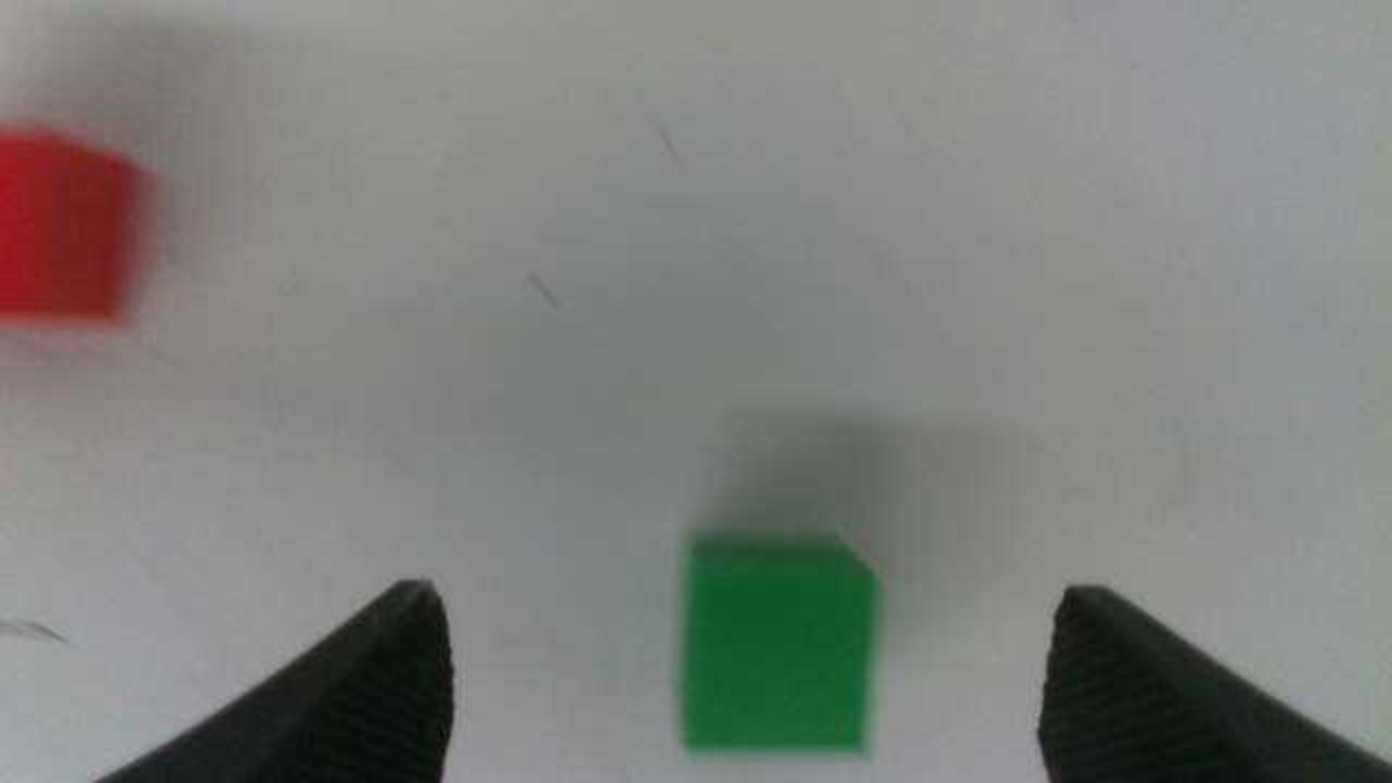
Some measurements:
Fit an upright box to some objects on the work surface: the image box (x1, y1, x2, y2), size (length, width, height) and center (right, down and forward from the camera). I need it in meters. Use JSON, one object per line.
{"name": "green cube", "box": [681, 537, 877, 750], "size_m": [0.049, 0.047, 0.053], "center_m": [0.019, 0.064, 0.270]}

